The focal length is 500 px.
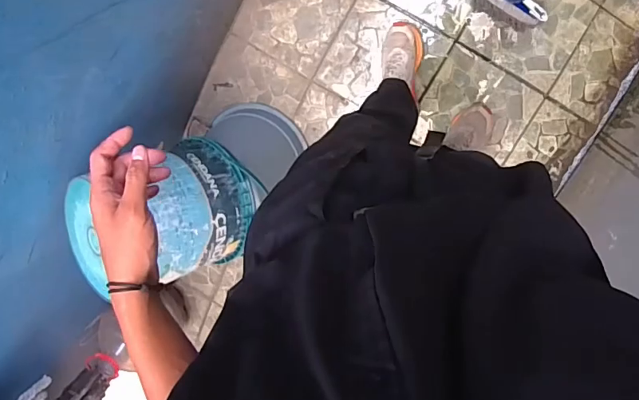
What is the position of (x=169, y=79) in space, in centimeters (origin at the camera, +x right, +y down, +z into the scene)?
(-42.6, -30.7, 129.6)

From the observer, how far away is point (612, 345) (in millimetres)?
204

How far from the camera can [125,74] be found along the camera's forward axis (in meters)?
1.05

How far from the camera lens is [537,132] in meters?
1.31

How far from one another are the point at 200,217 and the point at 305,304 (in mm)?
800

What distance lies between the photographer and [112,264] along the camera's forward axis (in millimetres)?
408

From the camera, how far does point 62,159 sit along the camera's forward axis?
0.99m

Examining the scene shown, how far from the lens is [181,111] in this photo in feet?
4.92

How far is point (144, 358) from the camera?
1.305ft

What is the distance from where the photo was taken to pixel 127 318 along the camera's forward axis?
0.40 m

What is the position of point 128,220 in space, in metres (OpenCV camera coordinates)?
(-0.163, 0.022, 0.396)

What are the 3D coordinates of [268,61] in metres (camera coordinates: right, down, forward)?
(-0.164, -0.400, 1.433)

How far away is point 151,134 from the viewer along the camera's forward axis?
1.38 m
